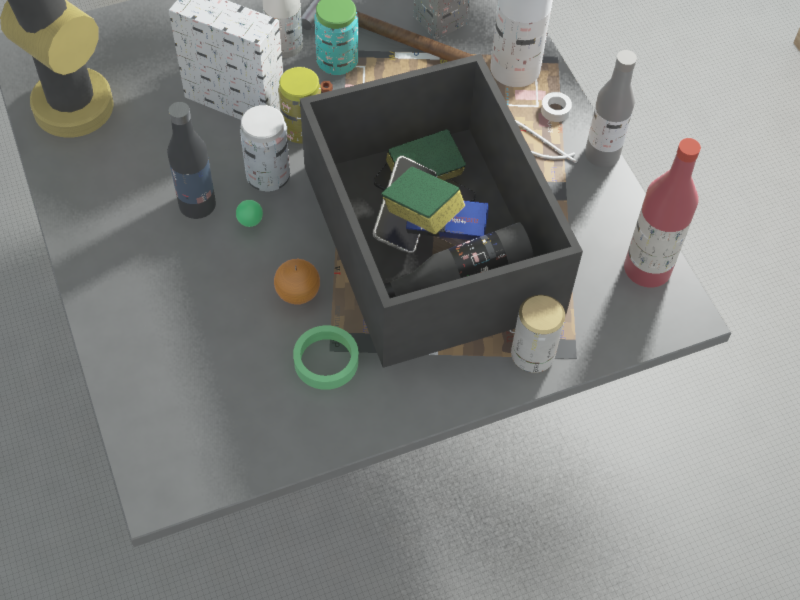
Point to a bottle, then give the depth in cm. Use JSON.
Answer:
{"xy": [189, 165], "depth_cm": 187.3}

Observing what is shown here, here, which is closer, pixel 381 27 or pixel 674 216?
pixel 674 216

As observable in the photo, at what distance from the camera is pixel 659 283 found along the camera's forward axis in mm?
1932

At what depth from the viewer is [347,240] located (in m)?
1.841

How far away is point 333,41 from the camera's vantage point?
2080 mm

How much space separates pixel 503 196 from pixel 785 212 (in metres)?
1.161

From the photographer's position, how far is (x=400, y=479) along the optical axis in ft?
8.287

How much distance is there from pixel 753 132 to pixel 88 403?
1705 mm

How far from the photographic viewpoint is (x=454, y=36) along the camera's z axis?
87.17 inches

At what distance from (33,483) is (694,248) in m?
1.541

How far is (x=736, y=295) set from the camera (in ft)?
9.127

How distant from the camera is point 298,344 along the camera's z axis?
6.038 ft

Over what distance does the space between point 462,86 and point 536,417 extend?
2.864ft

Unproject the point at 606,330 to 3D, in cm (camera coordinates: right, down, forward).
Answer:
(31.6, 4.7, 189.4)

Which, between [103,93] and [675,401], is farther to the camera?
[675,401]

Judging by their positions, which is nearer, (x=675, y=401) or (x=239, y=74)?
(x=239, y=74)

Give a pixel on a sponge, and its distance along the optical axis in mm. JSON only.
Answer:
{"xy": [432, 154], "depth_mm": 2004}

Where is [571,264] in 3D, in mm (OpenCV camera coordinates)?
(248, -51, 1785)

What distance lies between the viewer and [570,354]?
6.133ft
